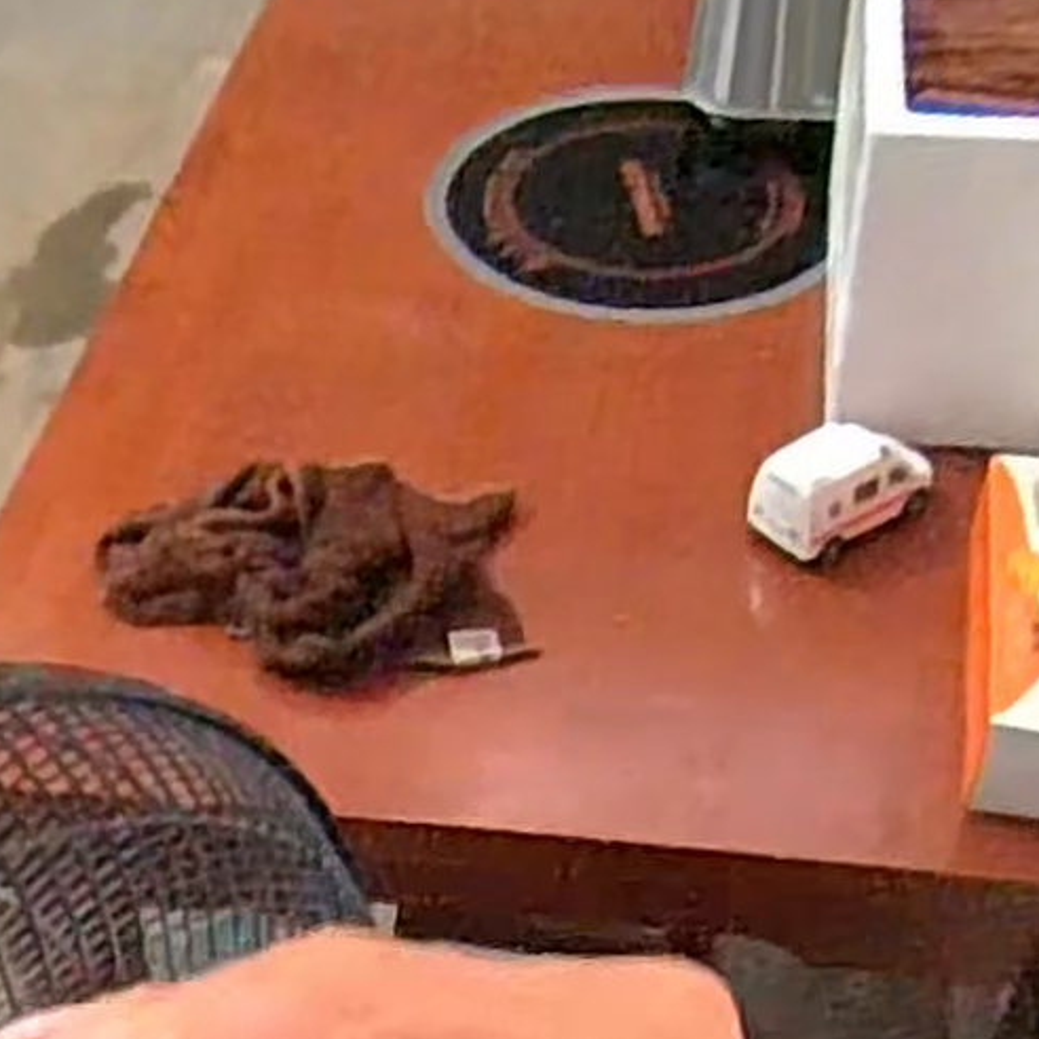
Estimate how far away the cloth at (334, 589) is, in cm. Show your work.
Edge pixels: (103, 604), (508, 604)
Actual span ≈ 22.7 cm
Span in pixels = 508 - 103 = 405 px
Focal length ≈ 1680 px
Distance from the camera = focal length * actual span / span in pixels = 1680 * 22.7 / 405 = 94.2 cm
